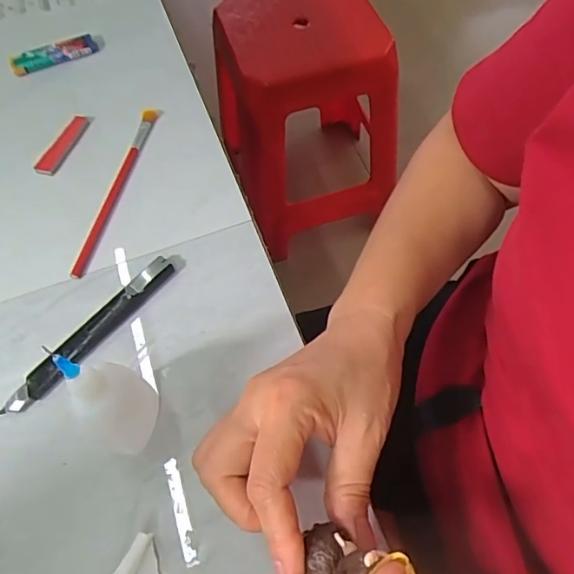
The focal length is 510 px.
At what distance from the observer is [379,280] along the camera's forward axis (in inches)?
11.57

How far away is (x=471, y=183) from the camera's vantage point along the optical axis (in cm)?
33.9

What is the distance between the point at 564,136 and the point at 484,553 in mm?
241

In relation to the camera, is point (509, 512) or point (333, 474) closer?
point (333, 474)

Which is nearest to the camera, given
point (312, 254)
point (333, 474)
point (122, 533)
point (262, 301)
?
point (333, 474)

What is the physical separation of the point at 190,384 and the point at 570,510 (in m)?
0.213

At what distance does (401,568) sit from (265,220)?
99.3 cm

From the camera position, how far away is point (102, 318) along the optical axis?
0.338 meters

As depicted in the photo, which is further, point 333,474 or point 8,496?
point 8,496

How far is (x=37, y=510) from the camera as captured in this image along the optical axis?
0.292 metres

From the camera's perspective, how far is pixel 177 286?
0.355m

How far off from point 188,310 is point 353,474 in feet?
0.541

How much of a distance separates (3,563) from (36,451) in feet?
0.195

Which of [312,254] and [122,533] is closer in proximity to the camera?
[122,533]

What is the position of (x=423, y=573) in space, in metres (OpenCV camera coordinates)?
(0.090, 0.189, 0.335)

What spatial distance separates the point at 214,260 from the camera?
14.39 inches

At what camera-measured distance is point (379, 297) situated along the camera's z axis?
284 mm

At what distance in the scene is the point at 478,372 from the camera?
0.330 metres

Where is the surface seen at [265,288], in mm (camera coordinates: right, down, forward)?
(-15, 1, 348)

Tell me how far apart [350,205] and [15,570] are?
3.378 feet

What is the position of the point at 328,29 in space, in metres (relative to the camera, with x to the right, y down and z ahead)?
(0.084, -0.521, 1.029)

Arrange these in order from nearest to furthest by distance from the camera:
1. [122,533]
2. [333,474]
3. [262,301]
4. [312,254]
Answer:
[333,474], [122,533], [262,301], [312,254]

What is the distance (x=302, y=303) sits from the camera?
1303mm
